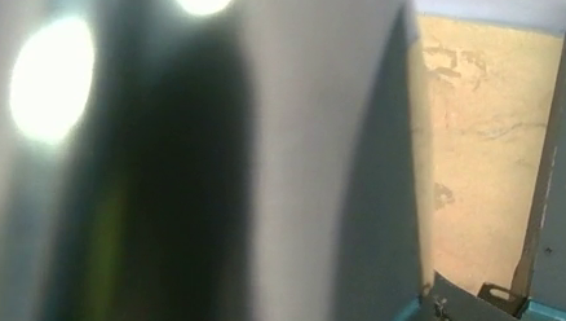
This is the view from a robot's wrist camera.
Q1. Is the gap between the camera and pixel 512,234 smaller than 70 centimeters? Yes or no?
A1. Yes.

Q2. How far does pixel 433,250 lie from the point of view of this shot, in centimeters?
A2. Depth: 32.2 centimeters.

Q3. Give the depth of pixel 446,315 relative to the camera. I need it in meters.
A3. Around 0.091 meters.

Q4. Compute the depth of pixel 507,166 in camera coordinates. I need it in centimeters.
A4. Approximately 36.0 centimeters.

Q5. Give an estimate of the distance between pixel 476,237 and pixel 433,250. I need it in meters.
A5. roughly 0.027 meters

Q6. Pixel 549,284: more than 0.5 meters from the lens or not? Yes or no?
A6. No.

